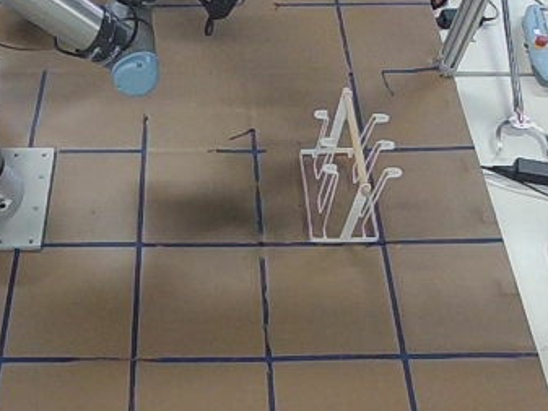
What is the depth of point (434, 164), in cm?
126.8
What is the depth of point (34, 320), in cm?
110.0
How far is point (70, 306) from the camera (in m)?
1.116
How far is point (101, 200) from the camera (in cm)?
123.1
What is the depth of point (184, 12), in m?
1.524
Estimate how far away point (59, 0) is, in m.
0.850
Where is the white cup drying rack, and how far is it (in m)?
(343, 192), 1.235 m
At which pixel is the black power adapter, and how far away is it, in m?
(547, 173), 1.342 m
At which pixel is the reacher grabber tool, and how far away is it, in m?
(519, 122), 1.411 m
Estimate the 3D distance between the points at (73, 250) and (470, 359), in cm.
75.9
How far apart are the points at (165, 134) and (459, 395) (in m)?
0.789
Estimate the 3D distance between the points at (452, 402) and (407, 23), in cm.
97.5
